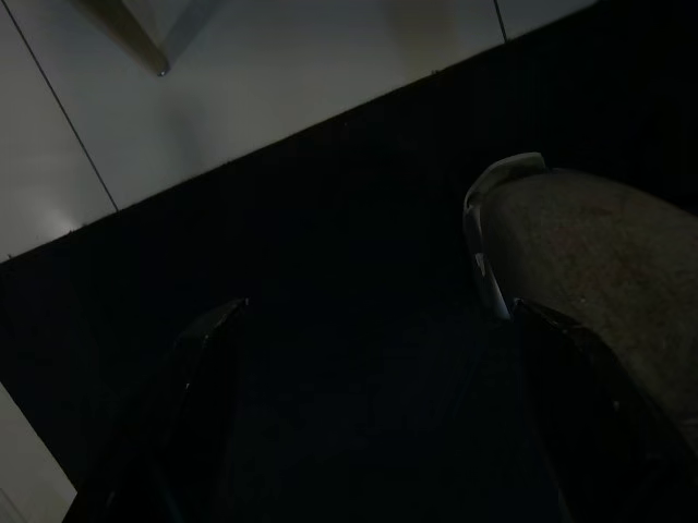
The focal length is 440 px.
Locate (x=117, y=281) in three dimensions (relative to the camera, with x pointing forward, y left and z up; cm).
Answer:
(41.9, 22.3, -1.7)

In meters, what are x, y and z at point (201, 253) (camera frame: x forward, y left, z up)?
(0.415, 0.140, 0.010)

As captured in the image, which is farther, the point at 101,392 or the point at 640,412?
the point at 101,392

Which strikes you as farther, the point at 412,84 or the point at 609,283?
the point at 412,84

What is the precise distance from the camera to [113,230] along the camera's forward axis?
1.327ft

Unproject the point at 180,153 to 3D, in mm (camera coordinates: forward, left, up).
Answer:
(390, 151, 99)

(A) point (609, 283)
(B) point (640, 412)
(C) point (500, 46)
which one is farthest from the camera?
(C) point (500, 46)

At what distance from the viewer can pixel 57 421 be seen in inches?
18.21

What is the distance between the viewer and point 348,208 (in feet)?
1.356

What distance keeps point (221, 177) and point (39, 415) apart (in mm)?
328

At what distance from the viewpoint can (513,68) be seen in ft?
1.281

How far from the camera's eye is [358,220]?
417 mm

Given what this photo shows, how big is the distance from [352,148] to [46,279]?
0.316m

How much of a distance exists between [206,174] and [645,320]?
36.6 cm

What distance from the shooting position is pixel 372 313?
0.443 m

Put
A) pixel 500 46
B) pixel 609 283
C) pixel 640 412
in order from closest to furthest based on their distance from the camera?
pixel 640 412 → pixel 609 283 → pixel 500 46

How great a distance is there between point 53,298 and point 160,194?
0.151 metres

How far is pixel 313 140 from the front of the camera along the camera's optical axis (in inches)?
15.55

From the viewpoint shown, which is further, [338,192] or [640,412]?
[338,192]

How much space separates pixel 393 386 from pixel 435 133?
0.260 meters

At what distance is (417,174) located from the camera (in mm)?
411

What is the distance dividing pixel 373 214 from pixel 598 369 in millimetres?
348

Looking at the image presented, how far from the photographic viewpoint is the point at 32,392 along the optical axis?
1.486 feet
